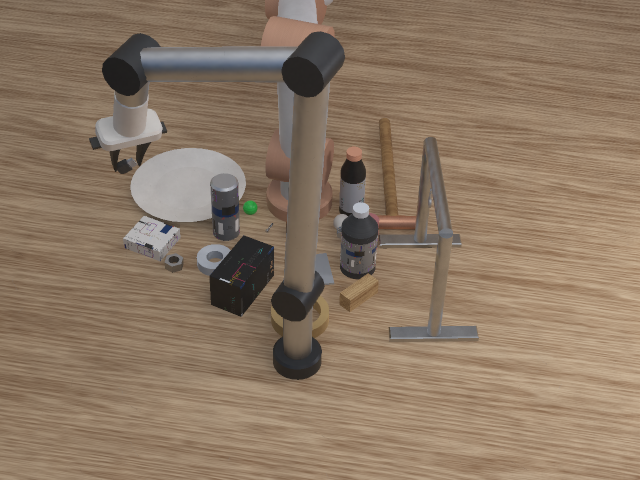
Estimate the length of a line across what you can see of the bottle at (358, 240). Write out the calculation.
Physical size ≈ 6.5 cm
Opposite edges: (341, 240), (376, 241)
Size in pixels = √((376 − 341)² + (241 − 240)²) = 35 px
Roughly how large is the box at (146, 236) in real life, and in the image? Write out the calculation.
Physical size ≈ 8.8 cm
Opposite edges: (130, 230), (172, 246)
Size in pixels = √((172 − 130)² + (246 − 230)²) = 45 px
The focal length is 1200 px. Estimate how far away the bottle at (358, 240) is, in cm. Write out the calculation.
Distance = focal length × physical size / size in pixels = 1200 × 6.5 / 35 = 222.9 cm
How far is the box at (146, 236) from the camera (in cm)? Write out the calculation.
Distance = focal length × physical size / size in pixels = 1200 × 8.8 / 45 = 234.7 cm
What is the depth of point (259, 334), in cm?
216.2
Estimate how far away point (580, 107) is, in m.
2.687
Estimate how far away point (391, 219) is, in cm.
235.9
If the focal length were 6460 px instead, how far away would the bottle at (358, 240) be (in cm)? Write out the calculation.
Distance = focal length × physical size / size in pixels = 6460 × 6.5 / 35 = 1199.7 cm
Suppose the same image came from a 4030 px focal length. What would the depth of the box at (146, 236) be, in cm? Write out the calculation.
Distance = focal length × physical size / size in pixels = 4030 × 8.8 / 45 = 788.1 cm
